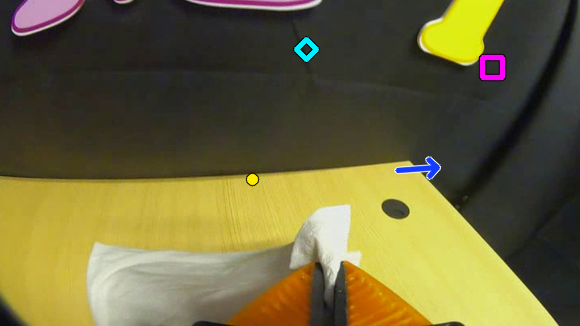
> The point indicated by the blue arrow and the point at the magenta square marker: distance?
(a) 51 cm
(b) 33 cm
(b)
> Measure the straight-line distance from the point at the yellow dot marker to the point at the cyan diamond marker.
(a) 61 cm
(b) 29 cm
(b)
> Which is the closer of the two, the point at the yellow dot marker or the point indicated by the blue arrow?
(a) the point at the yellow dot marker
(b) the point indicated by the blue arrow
(a)
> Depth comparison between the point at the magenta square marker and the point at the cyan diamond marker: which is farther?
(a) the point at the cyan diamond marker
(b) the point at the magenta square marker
(b)
